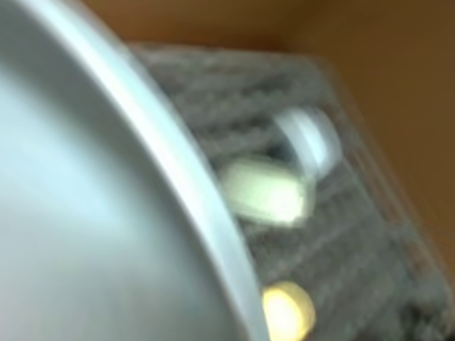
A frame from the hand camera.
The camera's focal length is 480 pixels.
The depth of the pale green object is 515 millimeters.
